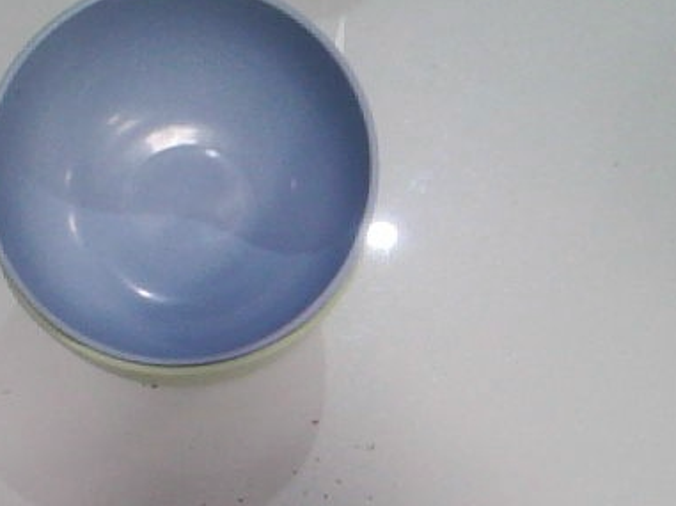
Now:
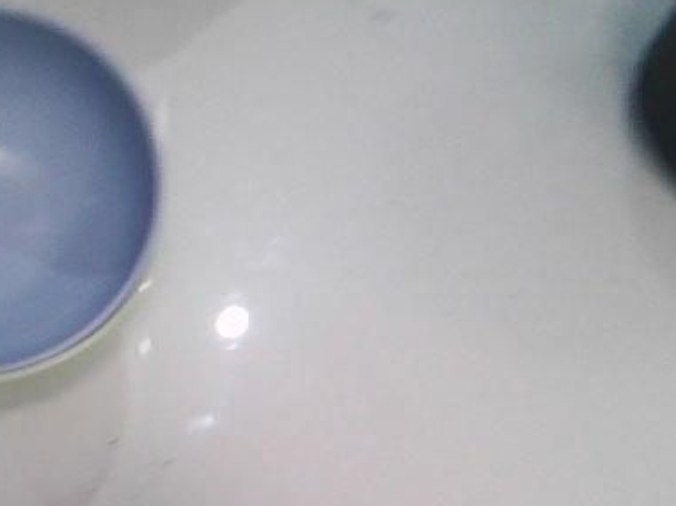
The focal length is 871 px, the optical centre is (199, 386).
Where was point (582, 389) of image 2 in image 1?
out of view
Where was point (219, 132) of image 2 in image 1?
[423, 79]
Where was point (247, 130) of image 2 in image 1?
[455, 75]
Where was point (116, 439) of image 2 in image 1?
[316, 420]
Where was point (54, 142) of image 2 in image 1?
[255, 109]
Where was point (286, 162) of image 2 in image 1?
[499, 110]
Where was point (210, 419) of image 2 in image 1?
[415, 401]
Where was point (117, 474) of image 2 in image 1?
[319, 457]
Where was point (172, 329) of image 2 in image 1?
[374, 302]
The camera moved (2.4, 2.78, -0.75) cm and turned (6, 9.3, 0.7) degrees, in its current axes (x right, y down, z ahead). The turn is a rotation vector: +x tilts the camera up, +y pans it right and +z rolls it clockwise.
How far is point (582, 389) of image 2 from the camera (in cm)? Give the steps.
In image 1: out of view, so can't triangulate
Estimated depth ≈ 38.1 cm
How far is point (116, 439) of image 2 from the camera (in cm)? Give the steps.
In image 1: (316, 420)
Lens distortion: small
With the camera's turn undone = (316, 420) rotated by (-6, -9.3, -0.7) degrees = (175, 511)
Parallax in y = 511 − 439 = 72 px
Pixels from centre = 511 − 386 = 125 px
Depth = (focal length × move down − pixels from centre × move ahead) ÷ parallax = (871 × 2.78 − 125 × (-0.75)) ÷ 72 = (2421.38 − (-93.75)) ÷ 72 = 2515.13 ÷ 72 = 34.9 cm
